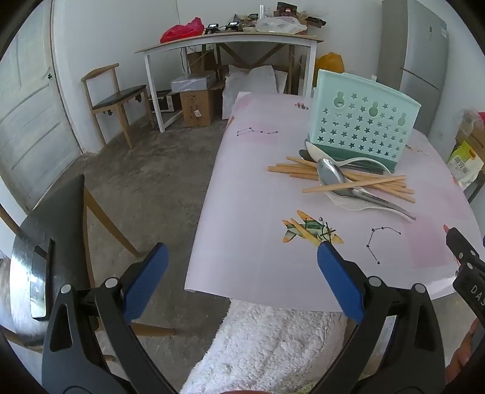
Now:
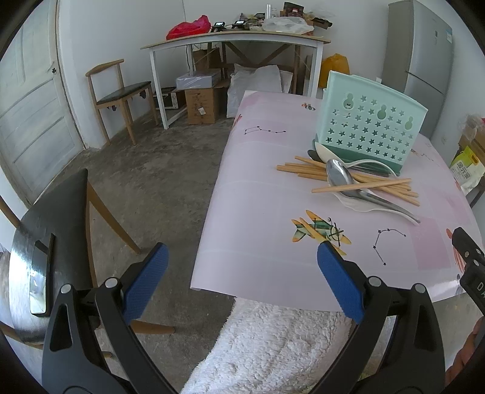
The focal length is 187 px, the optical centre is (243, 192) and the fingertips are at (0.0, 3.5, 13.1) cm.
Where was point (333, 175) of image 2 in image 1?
[324, 174]
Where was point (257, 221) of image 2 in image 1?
[248, 223]
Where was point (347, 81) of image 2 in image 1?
[337, 80]
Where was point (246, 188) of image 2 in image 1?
[237, 190]
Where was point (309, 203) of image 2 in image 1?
[300, 203]
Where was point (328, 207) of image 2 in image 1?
[319, 207]
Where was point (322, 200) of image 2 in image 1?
[313, 199]
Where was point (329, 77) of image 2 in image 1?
[318, 76]
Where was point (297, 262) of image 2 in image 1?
[288, 263]
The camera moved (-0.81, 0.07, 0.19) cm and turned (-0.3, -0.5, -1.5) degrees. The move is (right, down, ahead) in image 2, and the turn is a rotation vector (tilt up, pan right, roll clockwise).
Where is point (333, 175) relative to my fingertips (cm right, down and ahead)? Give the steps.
In image 1: (324, 174)
Lens distortion: small
Corrected for the turn = (324, 174) rotated by (0.3, 0.5, 1.5) degrees = (326, 175)
Disparity in x = 326 − 333 = -7 px, too small to triangulate
Depth by eye ≈ 21.2 cm
Right of the camera ≈ 11.2 cm
Down from the camera ≈ -2.2 cm
Offset = (right, down, depth) − fingertips = (11.2, -2.2, 21.2) − (0.0, 3.5, 13.1) = (11.2, -5.7, 8.1) cm
Between the fingers? no
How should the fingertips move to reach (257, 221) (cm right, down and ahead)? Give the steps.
In image 1: (248, 223)
Lens distortion: small
Corrected for the turn = (248, 223) rotated by (0.3, 0.5, 1.5) degrees = (249, 222)
Disparity in x = 249 − 257 = -8 px, too small to triangulate
Depth by eye ≈ 17.7 cm
Right of the camera = (x − centre x) × depth / focal length = (257 − 243) × 17.7 / 187 = 1.3 cm
Down from the camera = (y − centre y) × depth / focal length = (221 − 192) × 17.7 / 187 = 2.7 cm
Offset = (right, down, depth) − fingertips = (1.3, 2.7, 17.7) − (0.0, 3.5, 13.1) = (1.3, -0.8, 4.6) cm
Between the fingers? no
